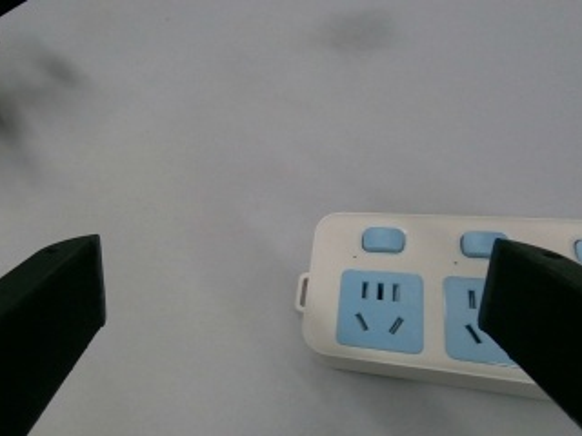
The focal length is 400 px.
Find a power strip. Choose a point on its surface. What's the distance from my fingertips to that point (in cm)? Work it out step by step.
Where the fingertips would meet: at (281, 240), depth ≈ 11.2 cm
Power strip: at (388, 291), depth ≈ 16.9 cm
Forward = object depth - fingertip depth = 16.9 - 11.2 = 5.7 cm
Right of the fingertips ≈ 5.0 cm
Down from the fingertips ≈ 2.5 cm
Total distance = √(forward² + right² + down²) = √(5.7² + 5.0² + 2.5²) = 8.0 cm
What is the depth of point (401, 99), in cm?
25.9
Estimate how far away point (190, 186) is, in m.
0.268
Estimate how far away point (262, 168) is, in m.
0.260
